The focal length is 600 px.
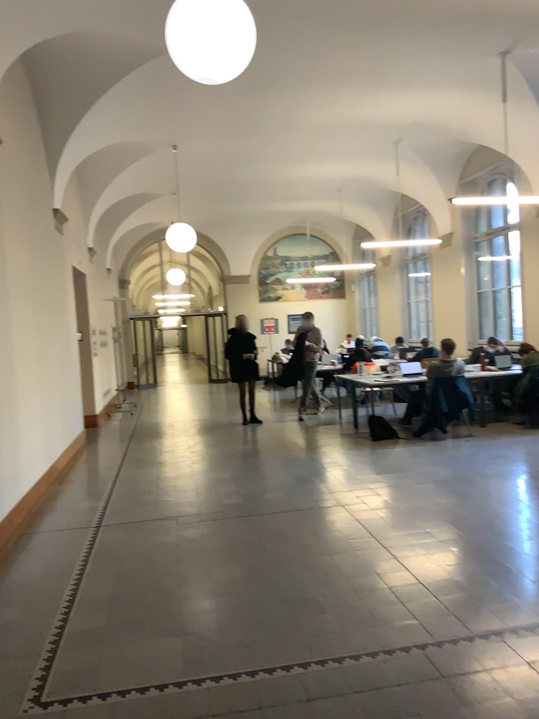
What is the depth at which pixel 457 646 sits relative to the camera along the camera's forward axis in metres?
2.78

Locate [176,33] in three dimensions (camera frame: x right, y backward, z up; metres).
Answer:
(-0.48, -3.11, 1.65)

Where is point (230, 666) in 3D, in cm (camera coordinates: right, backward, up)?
(-17, -272, -143)

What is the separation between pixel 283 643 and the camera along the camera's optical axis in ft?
9.47

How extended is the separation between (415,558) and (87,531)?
2.50 m

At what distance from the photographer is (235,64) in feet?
10.9

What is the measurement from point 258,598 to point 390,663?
92cm

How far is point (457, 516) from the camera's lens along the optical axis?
4.50 m

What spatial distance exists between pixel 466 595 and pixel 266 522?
1.76 meters

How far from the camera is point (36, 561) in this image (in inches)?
161

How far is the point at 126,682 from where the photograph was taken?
2639 mm

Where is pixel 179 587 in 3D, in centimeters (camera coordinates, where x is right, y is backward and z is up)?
(-53, -358, -141)

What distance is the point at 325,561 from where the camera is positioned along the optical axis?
384 centimetres

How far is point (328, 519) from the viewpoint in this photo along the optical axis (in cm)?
463

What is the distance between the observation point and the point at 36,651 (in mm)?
2932
